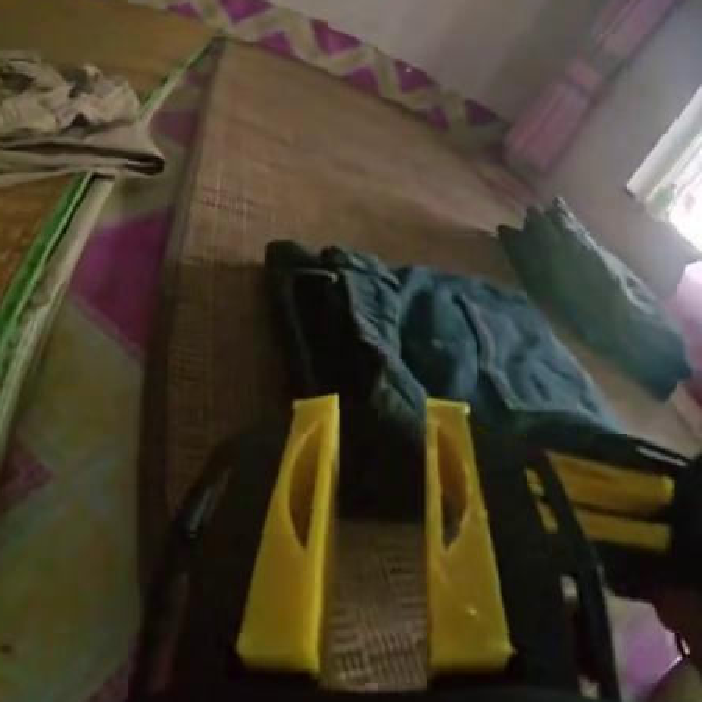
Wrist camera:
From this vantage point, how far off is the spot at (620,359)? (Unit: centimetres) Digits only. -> 79.7
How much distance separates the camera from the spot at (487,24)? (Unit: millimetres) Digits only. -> 1612
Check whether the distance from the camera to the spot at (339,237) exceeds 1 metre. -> no
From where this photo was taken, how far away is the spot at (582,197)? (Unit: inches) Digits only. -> 68.1
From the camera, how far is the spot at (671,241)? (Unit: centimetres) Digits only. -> 142.9
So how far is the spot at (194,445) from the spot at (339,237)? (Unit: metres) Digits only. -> 0.383
